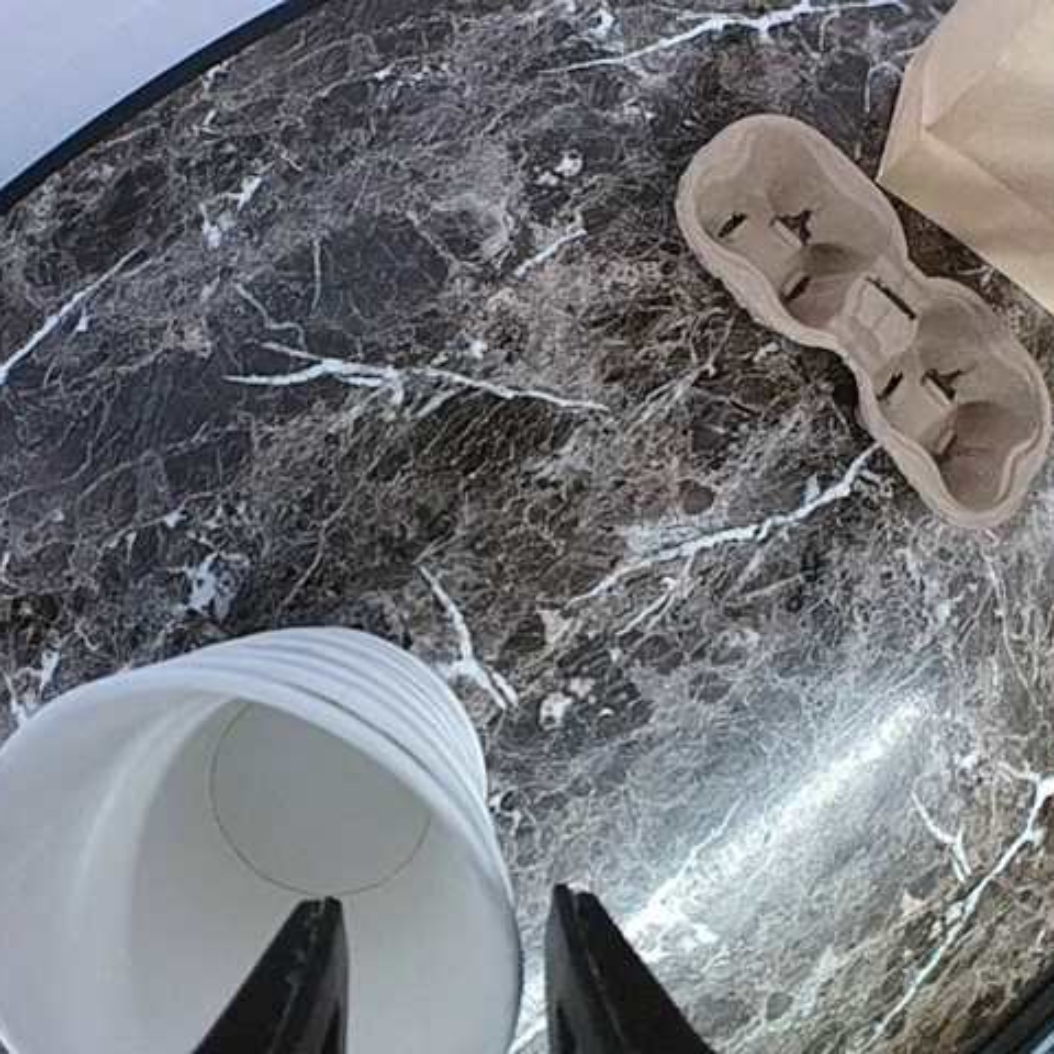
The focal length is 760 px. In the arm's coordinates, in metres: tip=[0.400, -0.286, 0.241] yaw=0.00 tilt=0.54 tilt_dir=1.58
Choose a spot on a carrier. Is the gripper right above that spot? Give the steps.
Carrier: at (866, 321)
Spot straight below the gripper: (448, 720)
Offset right in the picture ≈ 0.187 m
Offset up in the picture ≈ 0.163 m
Picture right, in the arm's axes = (cos(yaw), sin(yaw)) = (cos(0.00), sin(0.00)) = (1.000, 0.000)
Picture up, in the arm's axes = (-sin(yaw), cos(yaw)) = (0.000, 1.000)
Move = offset right * picture right + offset up * picture up = 0.187 * (1.000, 0.000) + 0.163 * (0.000, 1.000) = (0.187, 0.163) m
Goal = tip + move = (0.400, -0.286) + (0.187, 0.163) = (0.587, -0.123) m
Distance to move = sqrt(0.187^2 + 0.163^2) = 0.248 m
Lined up (within 0.02 m)? 0.248 >= 0.02, so no
